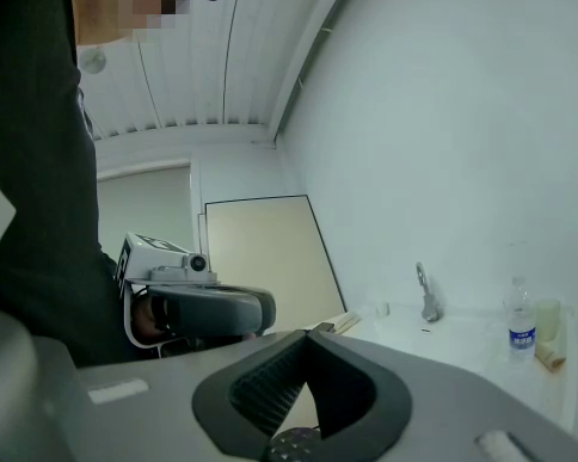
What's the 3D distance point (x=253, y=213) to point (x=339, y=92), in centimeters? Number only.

113.3

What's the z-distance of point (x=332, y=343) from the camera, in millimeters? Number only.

81

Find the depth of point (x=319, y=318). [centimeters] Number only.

122.7

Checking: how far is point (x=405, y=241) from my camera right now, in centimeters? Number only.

76.2

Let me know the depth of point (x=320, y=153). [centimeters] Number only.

140.7

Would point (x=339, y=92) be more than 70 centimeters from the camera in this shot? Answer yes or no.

Yes.

